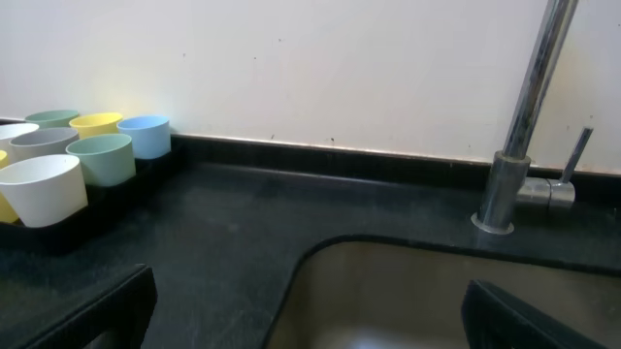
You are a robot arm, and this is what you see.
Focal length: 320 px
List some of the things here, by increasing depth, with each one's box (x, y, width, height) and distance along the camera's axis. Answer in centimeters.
white cup: [0, 154, 87, 73], 33.1 cm
metal faucet: [472, 0, 121, 234], 35.4 cm
sink basin: [265, 241, 356, 108], 37.1 cm
black tray: [0, 143, 184, 112], 38.9 cm
green cup: [66, 134, 70, 53], 39.8 cm
gray cup: [10, 127, 69, 35], 46.3 cm
blue cup: [117, 115, 54, 44], 48.0 cm
yellow cup: [69, 112, 53, 27], 53.5 cm
green cup: [25, 110, 55, 19], 55.2 cm

